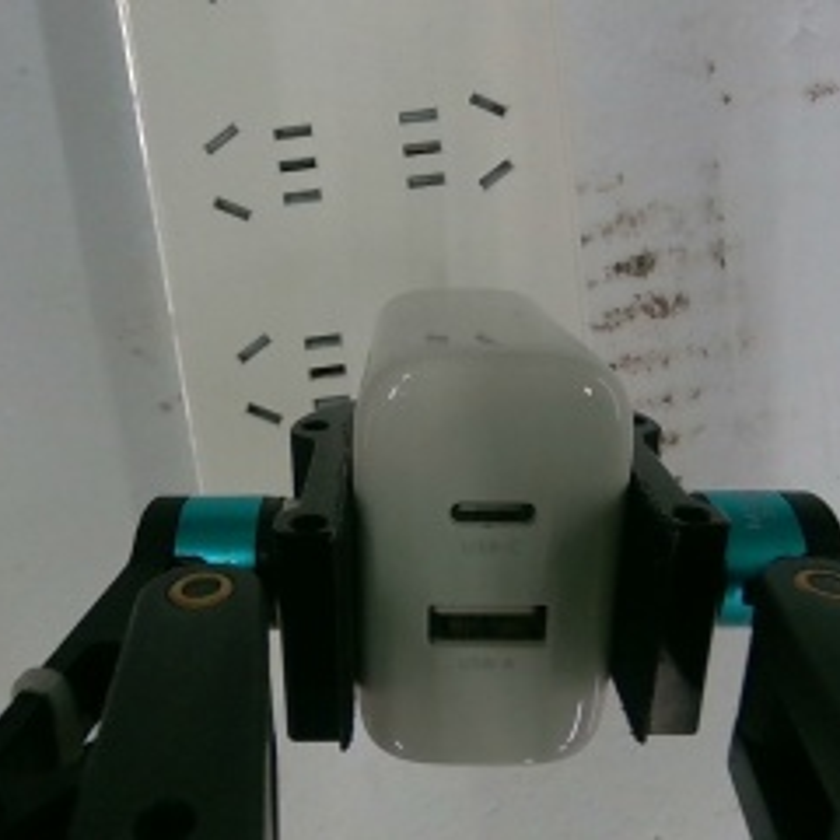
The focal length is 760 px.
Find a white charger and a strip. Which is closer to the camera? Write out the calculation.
White charger: at (484, 526), depth ≈ 8.4 cm
Strip: at (348, 211), depth ≈ 15.3 cm
Comparison: 8.4 < 15.3
Closer to the camera: white charger
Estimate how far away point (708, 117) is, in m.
0.18
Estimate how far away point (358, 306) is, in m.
0.16
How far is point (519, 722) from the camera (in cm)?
9.1
